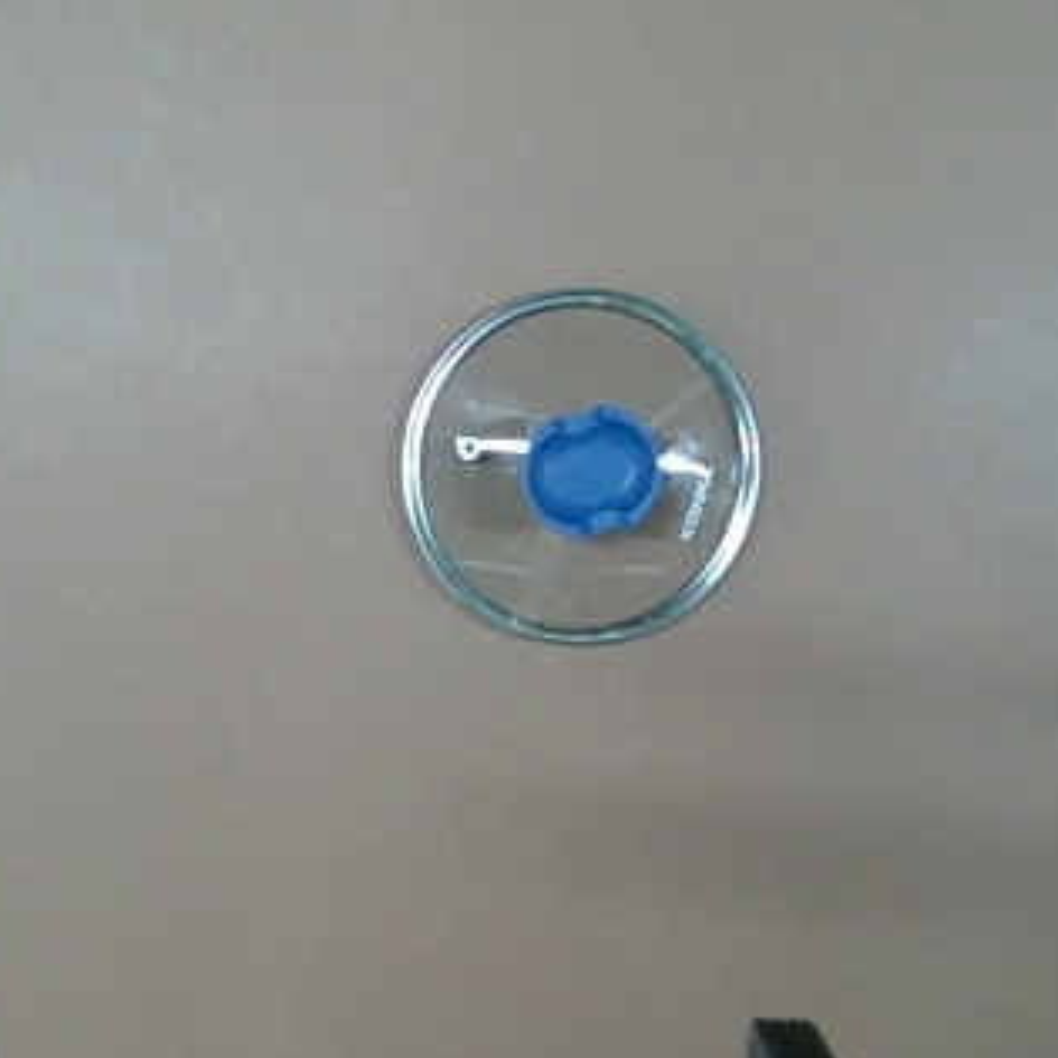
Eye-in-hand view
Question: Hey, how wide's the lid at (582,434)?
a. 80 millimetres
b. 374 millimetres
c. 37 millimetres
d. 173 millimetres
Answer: d

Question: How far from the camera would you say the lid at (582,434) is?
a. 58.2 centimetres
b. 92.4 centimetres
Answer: a

